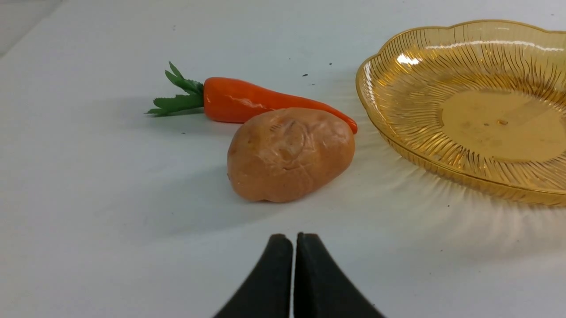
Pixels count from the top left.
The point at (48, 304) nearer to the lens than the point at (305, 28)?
yes

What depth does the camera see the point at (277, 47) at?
18.9 inches

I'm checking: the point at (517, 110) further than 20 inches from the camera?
no

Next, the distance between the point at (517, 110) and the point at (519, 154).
2.4 inches

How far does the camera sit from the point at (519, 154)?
12.0 inches

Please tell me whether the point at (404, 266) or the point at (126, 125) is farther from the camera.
the point at (126, 125)

